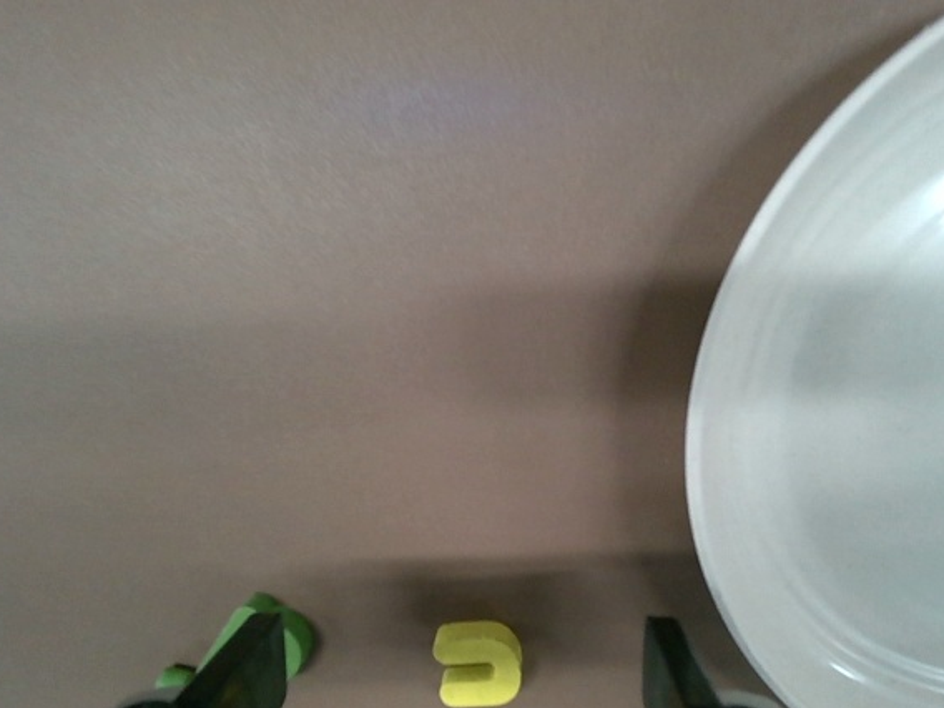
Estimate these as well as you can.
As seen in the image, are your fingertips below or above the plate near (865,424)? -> below
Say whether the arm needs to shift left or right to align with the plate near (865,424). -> right
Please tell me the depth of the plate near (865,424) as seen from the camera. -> 6.3 inches
